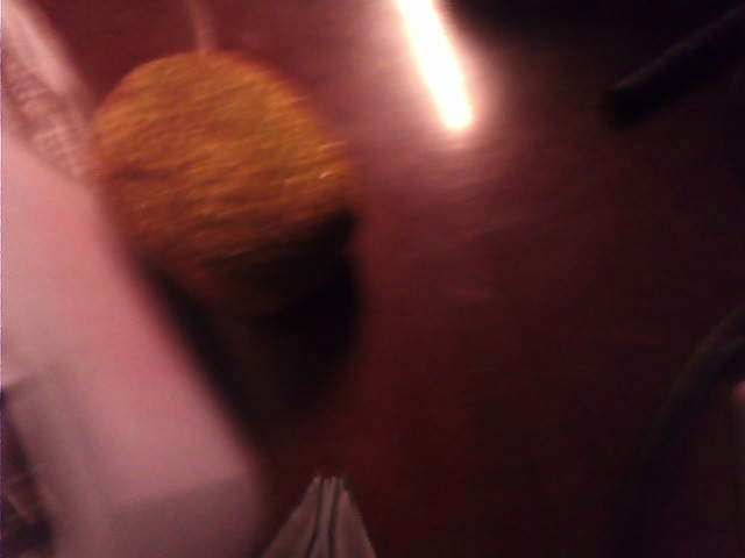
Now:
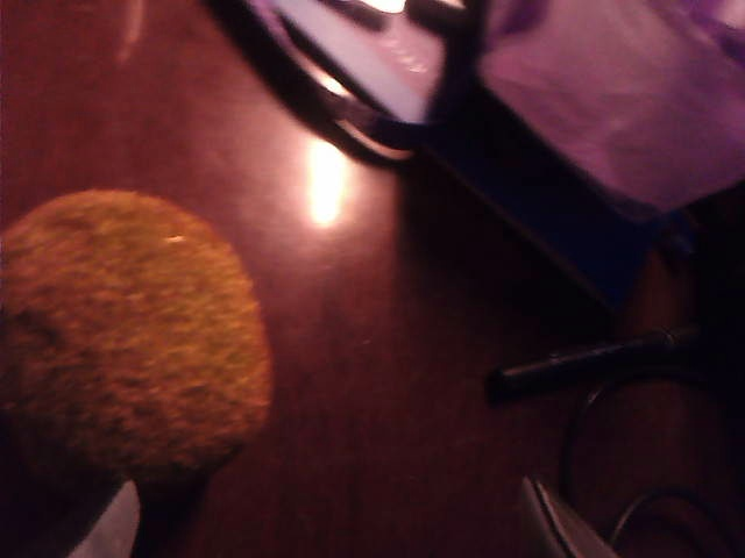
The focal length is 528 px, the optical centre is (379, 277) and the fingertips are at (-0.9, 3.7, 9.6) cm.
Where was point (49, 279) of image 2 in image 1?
[133, 137]
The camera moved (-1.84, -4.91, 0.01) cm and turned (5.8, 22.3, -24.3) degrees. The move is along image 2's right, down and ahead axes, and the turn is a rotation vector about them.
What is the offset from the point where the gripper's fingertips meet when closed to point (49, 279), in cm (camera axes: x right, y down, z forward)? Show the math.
Match in image 1: (133, 137)
Lens distortion: small
Without the rotation = (133, 137) rotated by (-5.8, -22.3, 24.3) degrees = (-65, 2)
Shift in y = 2 − 279 = -277 px
Pixels from centre = 2 − 277 = -275 px
Depth = (focal length × move down − pixels from centre × move ahead) / shift = (528 × (-4.91) − (-275) × 0.01) / (-277) = (-2592.48 − (-2.75)) / (-277) = -2589.73 / (-277) = 9.3 cm
Right of the camera = (x − centre x) × depth / focal length = (49 − 379) × 9.3 / 528 = -5.8 cm
Down from the camera = (y − centre y) × depth / focal length = (279 − 277) × 9.3 / 528 = 0.0 cm
From the fingertips = (right, down, depth) − fingertips = (-5.8, 0.0, 9.3) − (-0.9, 3.7, 9.6) = (-4.9, -3.7, -0.3) cm
Would the fingertips close on that exact spot? no
